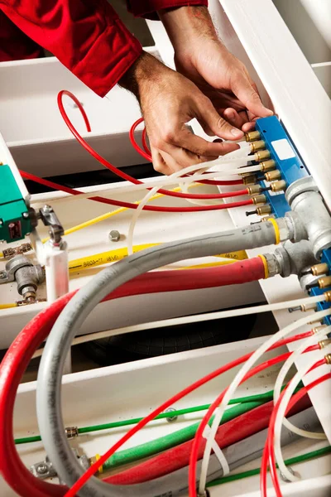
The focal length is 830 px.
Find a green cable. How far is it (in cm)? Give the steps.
Pixel: (159, 417)
Endpoints: (15, 441), (298, 389)
Apparent size = √((298 - 15)² + (441 - 389)²) = 288 px
True size ≈ 40.6 cm
Depth = focal length × true size / apparent size = 830 × 40.6 / 288 = 117.0 cm
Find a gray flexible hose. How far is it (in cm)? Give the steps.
Pixel: (81, 314)
Endpoints: (44, 443), (267, 222)
Apparent size = √((267 - 44)² + (443 - 222)²) = 314 px
True size ≈ 37.2 cm
Depth = focal length × true size / apparent size = 830 × 37.2 / 314 = 98.3 cm
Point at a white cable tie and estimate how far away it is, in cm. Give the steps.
Pixel: (218, 451)
Endpoints: (205, 427), (228, 473)
Apparent size = √((228 - 205)² + (473 - 427)²) = 51 px
True size ≈ 6.8 cm
Depth = focal length × true size / apparent size = 830 × 6.8 / 51 = 110.7 cm
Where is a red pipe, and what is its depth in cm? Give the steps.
Pixel: (131, 205)
Endpoints: (21, 176), (250, 205)
Apparent size = √((250 - 21)² + (205 - 176)²) = 231 px
True size ≈ 36.7 cm
Depth = focal length × true size / apparent size = 830 × 36.7 / 231 = 131.9 cm
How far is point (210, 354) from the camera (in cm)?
116.5
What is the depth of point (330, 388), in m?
1.107
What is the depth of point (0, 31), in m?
1.746
